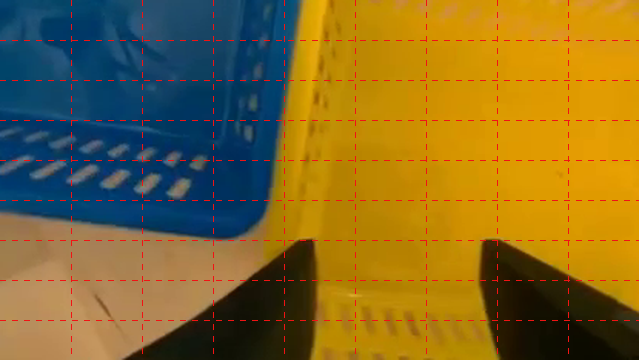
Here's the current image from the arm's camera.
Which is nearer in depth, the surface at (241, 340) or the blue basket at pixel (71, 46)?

The surface at (241, 340)

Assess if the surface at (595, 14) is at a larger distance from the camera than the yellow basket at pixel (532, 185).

Nope

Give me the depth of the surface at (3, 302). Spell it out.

Sixteen centimetres

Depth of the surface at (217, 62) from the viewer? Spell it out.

Fifteen centimetres

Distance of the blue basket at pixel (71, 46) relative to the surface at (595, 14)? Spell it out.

Fifteen centimetres

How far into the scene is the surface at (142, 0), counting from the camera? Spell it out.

Fifteen centimetres

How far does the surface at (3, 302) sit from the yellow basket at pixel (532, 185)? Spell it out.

Seventeen centimetres

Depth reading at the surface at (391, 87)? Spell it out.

Sixteen centimetres

